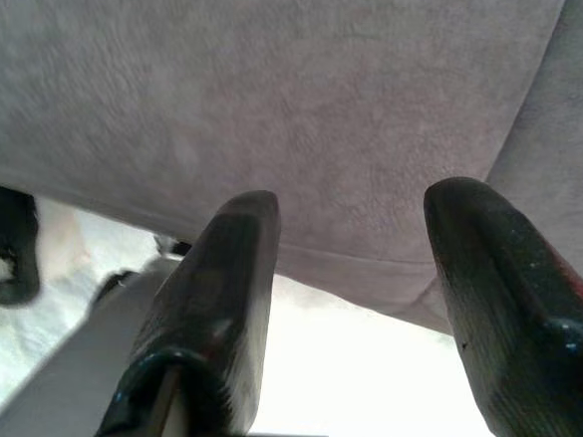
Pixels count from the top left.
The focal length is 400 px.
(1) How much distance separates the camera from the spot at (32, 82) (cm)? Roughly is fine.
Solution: 20 centimeters
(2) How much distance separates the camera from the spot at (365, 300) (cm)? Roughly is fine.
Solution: 32 centimeters
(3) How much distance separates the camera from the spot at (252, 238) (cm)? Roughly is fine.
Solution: 7 centimeters
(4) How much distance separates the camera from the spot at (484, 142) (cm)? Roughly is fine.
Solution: 24 centimeters
